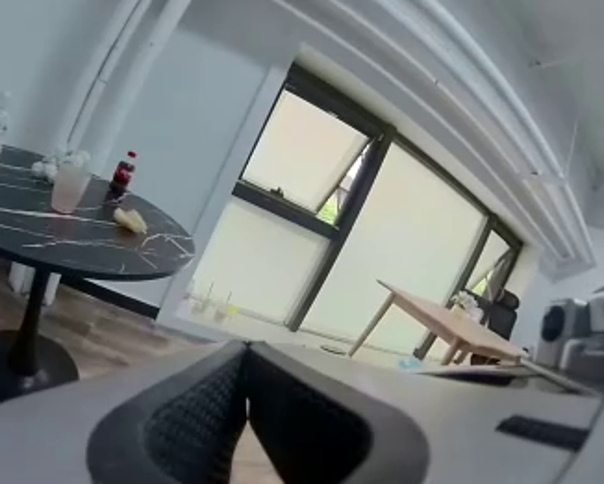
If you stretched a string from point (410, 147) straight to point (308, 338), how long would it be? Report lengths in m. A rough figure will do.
1.7 meters.
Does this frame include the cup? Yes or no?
Yes.
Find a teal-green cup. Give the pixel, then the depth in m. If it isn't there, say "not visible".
not visible
